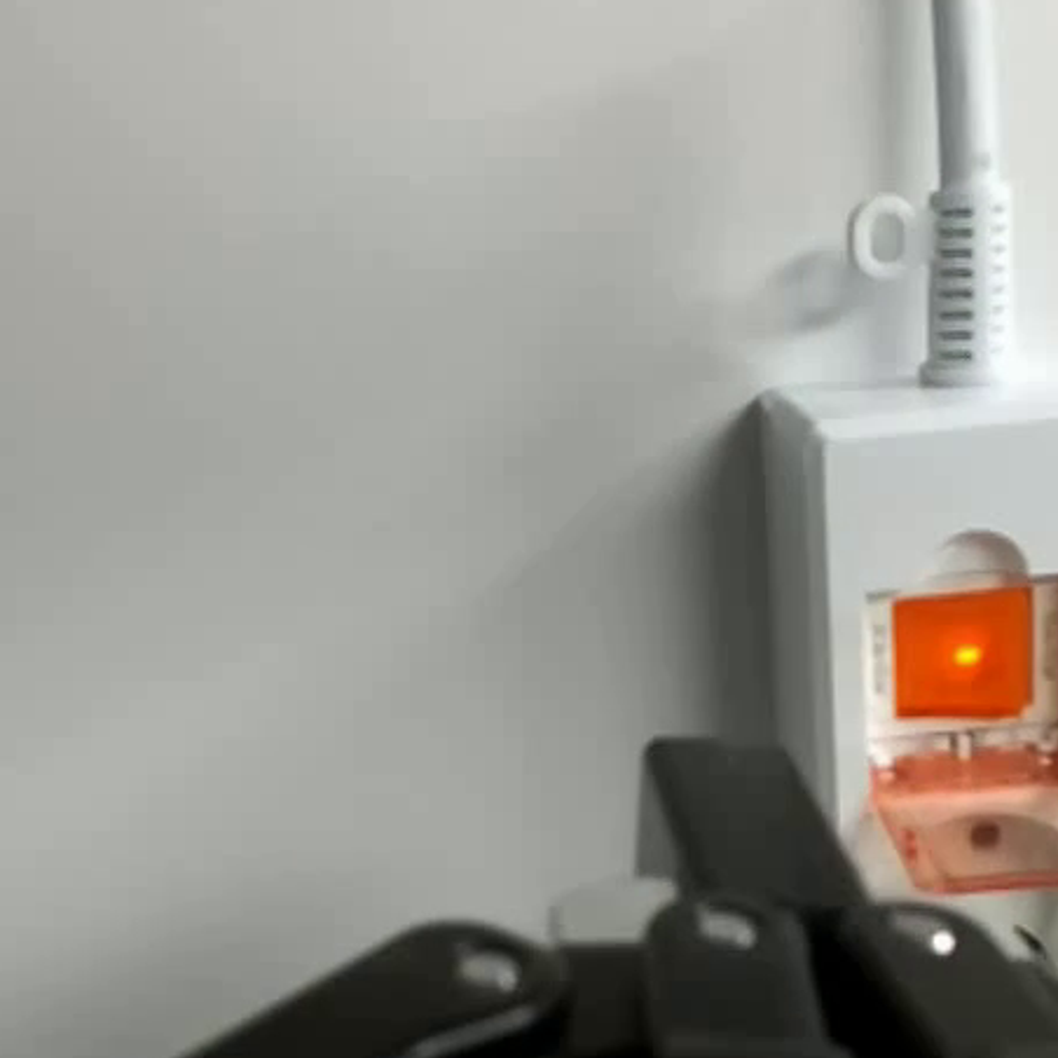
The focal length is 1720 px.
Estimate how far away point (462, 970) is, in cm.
11.9
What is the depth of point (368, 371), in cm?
29.8
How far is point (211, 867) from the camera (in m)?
0.328
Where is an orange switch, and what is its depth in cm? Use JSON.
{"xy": [956, 630], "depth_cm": 27.8}
